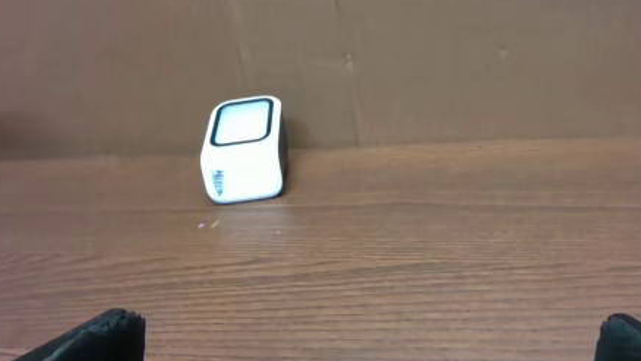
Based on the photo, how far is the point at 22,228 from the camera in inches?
23.95

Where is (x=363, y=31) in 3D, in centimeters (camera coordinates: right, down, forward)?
(5.5, -18.6, 58.2)

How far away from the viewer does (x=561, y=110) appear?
0.548 meters

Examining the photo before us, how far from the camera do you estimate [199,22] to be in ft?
2.130

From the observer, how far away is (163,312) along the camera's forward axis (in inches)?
16.27

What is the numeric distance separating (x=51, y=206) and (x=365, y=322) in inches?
19.08

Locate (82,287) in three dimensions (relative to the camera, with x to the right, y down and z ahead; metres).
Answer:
(-0.219, 0.099, 0.470)

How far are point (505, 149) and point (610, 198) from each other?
15.3 centimetres

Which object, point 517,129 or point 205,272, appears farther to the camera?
point 517,129

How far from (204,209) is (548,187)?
38.0 centimetres

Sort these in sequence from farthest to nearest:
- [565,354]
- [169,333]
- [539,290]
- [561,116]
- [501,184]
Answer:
[561,116] > [501,184] > [169,333] > [539,290] > [565,354]

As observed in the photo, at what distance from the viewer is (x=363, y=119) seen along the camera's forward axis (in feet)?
2.084

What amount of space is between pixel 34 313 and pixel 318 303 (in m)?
0.256

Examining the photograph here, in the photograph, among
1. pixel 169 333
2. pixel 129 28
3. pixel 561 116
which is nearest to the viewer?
pixel 169 333

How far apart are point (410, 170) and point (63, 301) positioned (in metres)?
0.374

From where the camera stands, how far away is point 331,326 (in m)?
0.359

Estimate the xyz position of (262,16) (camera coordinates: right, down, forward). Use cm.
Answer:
(-7.3, -21.2, 61.6)

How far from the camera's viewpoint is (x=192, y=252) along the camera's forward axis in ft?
1.603

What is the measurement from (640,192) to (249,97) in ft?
1.622

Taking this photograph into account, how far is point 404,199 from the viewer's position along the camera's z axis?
502 mm

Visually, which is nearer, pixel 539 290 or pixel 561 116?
pixel 539 290

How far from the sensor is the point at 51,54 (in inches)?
29.98

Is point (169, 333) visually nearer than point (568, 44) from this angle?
Yes
